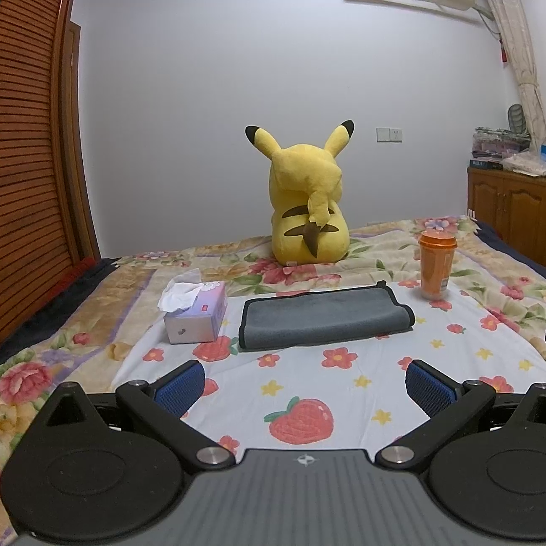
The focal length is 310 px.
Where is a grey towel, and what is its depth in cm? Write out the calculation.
Pixel: (363, 311)
Opposite edges: (239, 328), (406, 305)
Size in the image = √((406 − 239)² + (328 − 305)²) = 169 px
Physical size ≈ 29.6 cm
Depth = focal length × physical size / size in the image = 310 × 29.6 / 169 = 54.3 cm
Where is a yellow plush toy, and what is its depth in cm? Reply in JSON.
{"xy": [310, 232], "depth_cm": 84.0}
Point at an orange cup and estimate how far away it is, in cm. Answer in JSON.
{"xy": [438, 245], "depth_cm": 56.8}
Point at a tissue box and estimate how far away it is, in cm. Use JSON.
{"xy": [198, 323], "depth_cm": 51.1}
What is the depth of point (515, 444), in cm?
5.4
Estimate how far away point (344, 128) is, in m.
0.922
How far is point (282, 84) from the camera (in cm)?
153.7
